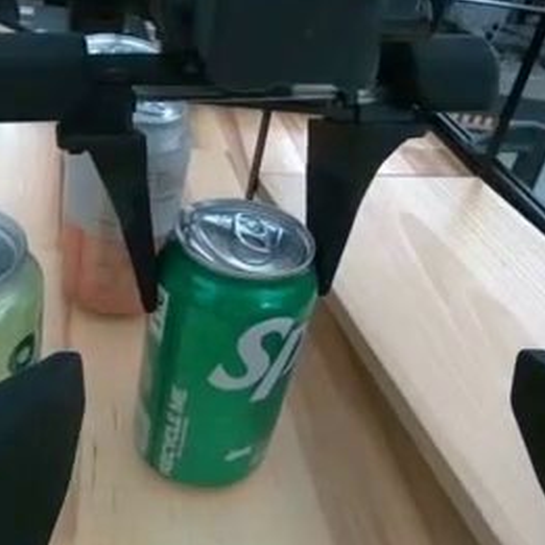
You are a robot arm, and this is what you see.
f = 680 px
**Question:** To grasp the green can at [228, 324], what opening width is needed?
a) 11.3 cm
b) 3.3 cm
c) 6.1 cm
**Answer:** c)

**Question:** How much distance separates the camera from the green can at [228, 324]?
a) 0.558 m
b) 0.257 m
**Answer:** b)

